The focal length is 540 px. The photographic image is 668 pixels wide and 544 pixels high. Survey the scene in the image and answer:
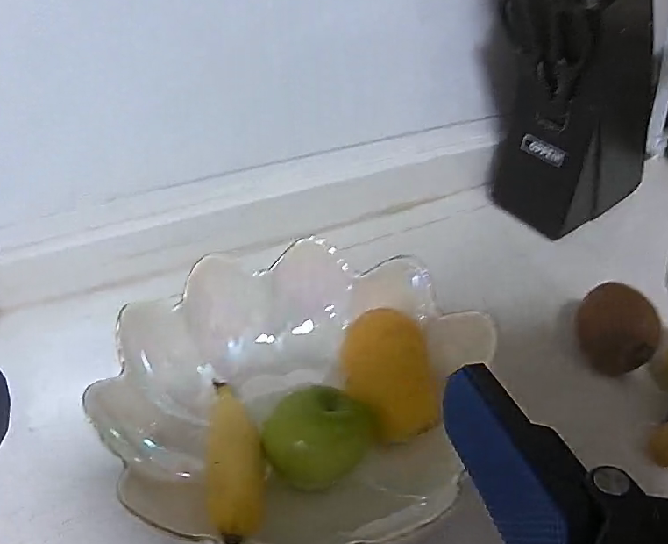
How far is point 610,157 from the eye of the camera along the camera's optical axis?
41.9cm

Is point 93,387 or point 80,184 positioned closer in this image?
point 93,387

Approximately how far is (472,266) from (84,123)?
0.992 feet

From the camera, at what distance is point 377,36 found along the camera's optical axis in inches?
14.99

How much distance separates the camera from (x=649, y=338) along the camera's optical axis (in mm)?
298

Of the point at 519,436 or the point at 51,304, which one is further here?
the point at 51,304

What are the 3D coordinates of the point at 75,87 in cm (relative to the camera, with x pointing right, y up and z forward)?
(-16.1, 11.7, 29.9)

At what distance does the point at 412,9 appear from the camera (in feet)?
1.246

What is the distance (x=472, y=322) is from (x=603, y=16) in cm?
23.3

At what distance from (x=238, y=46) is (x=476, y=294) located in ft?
0.793

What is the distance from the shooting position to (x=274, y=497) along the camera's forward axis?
0.815 ft

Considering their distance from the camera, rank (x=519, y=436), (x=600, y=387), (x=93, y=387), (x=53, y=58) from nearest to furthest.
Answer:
(x=519, y=436)
(x=93, y=387)
(x=53, y=58)
(x=600, y=387)

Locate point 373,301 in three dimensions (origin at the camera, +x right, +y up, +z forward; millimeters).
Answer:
(23, -17, 313)

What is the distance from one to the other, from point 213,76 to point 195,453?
0.788 feet

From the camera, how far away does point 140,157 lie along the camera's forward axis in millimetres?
350

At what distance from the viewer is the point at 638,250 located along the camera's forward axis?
1.421ft

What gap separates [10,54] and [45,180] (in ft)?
0.302

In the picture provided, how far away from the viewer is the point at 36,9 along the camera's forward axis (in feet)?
0.843

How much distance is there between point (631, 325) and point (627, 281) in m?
0.117

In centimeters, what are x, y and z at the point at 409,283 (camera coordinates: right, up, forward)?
(4.3, -0.7, 30.4)

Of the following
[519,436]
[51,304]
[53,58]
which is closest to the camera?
[519,436]

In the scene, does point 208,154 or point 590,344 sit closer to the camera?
point 590,344

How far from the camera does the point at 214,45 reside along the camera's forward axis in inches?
12.88
